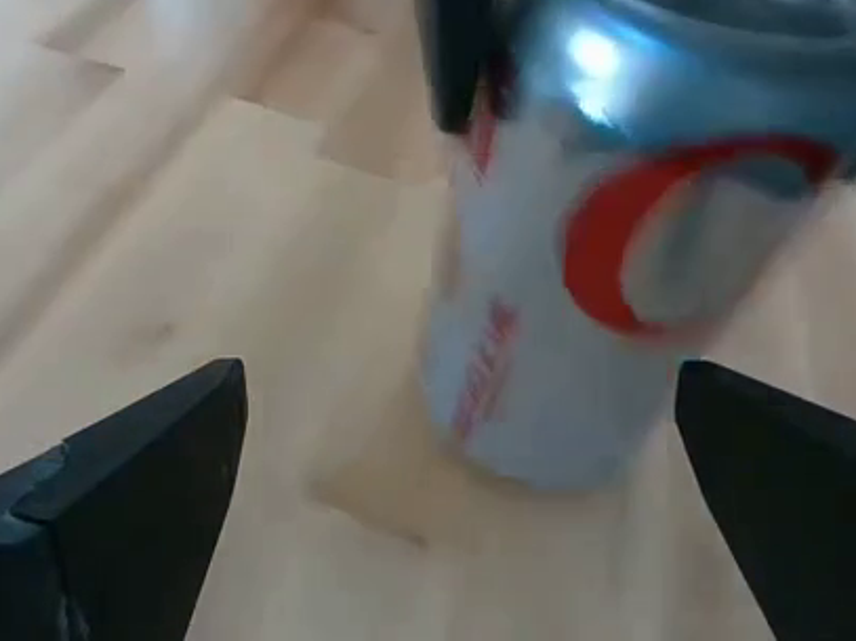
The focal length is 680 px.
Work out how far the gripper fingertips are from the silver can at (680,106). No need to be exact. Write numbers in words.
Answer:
two inches
